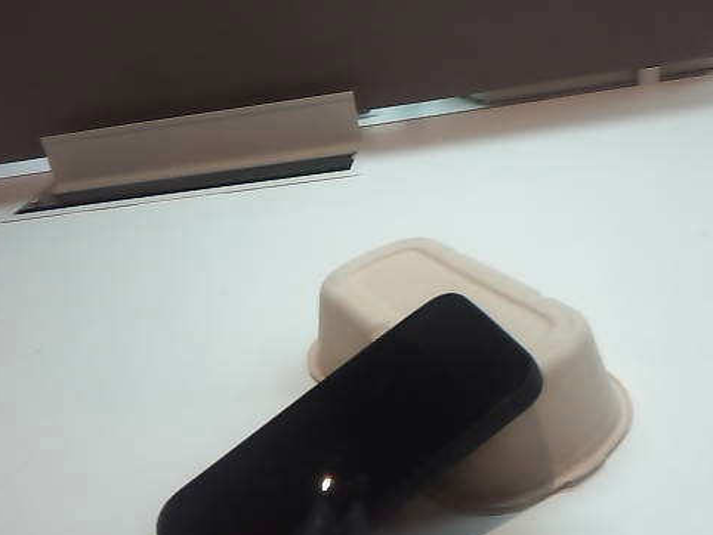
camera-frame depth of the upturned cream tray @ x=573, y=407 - 28.8 cm
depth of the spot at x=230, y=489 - 28.0 cm
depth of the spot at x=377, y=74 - 74.5 cm
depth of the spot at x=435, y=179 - 61.4 cm
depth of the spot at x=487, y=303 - 33.1 cm
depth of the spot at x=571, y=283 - 42.0 cm
